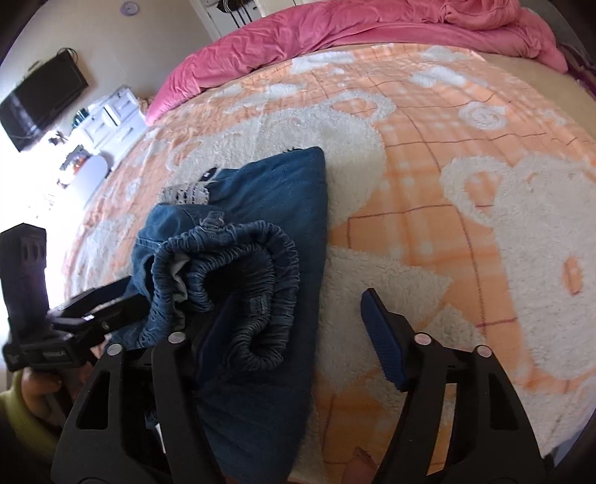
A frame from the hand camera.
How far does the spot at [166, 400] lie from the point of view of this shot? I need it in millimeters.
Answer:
43 mm
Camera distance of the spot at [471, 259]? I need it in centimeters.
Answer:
10.4 cm
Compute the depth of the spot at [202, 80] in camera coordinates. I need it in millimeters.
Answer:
660 mm
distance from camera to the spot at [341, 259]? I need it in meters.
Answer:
0.139 m
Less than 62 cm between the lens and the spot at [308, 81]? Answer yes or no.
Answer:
Yes
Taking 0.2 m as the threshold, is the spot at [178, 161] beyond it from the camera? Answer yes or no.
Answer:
Yes
